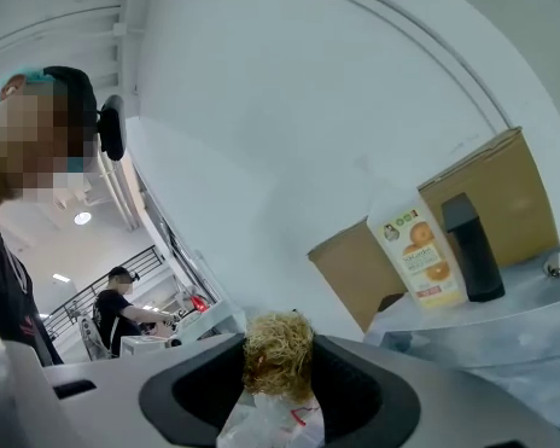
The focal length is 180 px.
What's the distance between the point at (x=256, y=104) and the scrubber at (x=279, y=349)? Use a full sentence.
The actual distance between the point at (x=256, y=104) and the scrubber at (x=279, y=349) is close to 24.2 in.

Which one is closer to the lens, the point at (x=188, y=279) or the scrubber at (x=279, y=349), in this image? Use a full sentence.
In the comparison between the point at (x=188, y=279) and the scrubber at (x=279, y=349), the closer to the camera is the scrubber at (x=279, y=349).

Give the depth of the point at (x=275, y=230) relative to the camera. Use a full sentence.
The image puts the point at (x=275, y=230) at a depth of 27.7 in.

